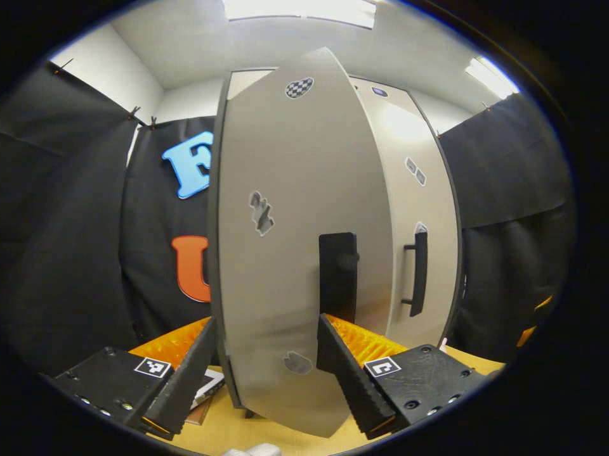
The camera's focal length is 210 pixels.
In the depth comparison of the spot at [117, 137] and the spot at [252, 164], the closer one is the spot at [252, 164].
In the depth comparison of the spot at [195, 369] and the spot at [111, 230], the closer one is the spot at [195, 369].
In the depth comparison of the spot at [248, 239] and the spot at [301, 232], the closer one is the spot at [301, 232].
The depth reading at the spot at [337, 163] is 20.3 cm.
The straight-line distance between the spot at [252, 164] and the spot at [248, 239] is 12.7 cm.
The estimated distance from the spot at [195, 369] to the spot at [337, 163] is 22.9 cm.
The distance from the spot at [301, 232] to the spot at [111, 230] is 90.8 cm.
